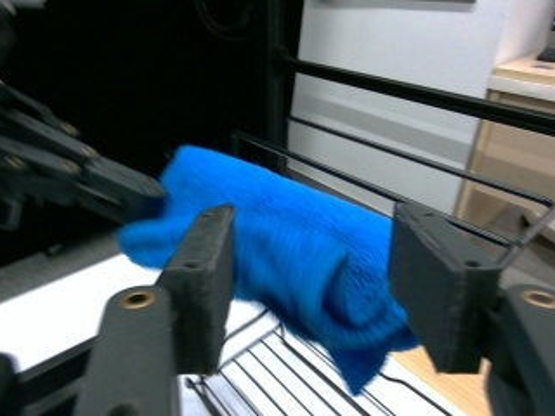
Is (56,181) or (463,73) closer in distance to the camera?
(56,181)

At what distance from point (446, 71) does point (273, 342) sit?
115.5 cm

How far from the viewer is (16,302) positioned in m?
0.48

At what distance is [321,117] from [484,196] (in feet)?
2.50

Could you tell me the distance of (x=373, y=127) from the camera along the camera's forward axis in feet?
5.03

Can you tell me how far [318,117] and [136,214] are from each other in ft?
5.30

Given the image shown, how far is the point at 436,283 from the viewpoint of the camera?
0.252 feet

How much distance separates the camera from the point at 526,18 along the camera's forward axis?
1168 mm

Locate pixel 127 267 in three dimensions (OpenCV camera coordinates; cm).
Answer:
(-21.5, 8.6, 54.1)

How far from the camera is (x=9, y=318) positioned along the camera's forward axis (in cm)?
46.0

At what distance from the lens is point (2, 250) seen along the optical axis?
1.35m

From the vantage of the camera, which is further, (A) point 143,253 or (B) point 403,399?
(B) point 403,399

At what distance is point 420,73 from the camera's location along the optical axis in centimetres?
130.2

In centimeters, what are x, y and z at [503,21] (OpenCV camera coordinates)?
(65.4, -53.9, 107.4)

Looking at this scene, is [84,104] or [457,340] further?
[84,104]

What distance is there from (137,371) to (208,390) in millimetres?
370

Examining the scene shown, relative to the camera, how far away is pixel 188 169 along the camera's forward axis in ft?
0.68
